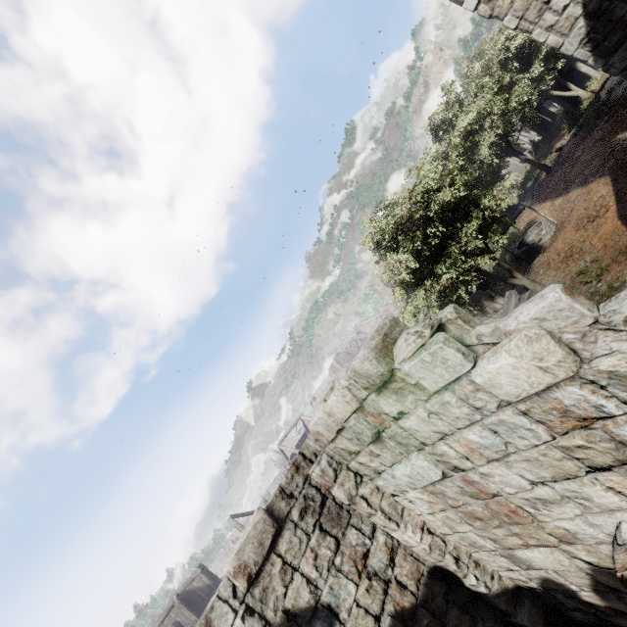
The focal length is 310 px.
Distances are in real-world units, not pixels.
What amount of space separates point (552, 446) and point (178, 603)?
34592 millimetres

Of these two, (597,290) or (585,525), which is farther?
(597,290)

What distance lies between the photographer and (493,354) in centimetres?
252

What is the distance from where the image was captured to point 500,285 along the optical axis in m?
18.5

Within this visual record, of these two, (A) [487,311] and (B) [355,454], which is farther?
(A) [487,311]

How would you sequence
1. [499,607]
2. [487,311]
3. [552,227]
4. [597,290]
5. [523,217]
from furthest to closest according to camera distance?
1. [523,217]
2. [552,227]
3. [487,311]
4. [597,290]
5. [499,607]

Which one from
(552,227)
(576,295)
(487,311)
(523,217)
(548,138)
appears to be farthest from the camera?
(548,138)

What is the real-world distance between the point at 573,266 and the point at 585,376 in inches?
488

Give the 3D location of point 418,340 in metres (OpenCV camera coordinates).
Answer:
(0.98, 0.25, 2.92)

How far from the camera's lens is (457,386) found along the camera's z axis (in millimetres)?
2865

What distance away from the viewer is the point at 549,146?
27641 millimetres

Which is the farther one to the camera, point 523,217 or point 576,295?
point 523,217

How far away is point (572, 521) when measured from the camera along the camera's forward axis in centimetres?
304

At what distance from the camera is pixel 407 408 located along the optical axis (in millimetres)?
3416

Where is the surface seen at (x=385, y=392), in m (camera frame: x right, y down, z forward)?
(0.79, 0.87, 3.46)

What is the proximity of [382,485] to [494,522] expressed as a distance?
4.85 feet

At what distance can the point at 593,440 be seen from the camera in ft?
8.07

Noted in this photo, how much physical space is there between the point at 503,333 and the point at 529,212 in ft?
69.7

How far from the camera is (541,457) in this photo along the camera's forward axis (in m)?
2.82

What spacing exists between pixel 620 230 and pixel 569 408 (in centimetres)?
1191

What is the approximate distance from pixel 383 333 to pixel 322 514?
3.11 meters

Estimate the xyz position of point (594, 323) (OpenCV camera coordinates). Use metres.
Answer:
(2.19, 0.08, 2.44)

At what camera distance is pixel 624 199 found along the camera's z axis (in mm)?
10875
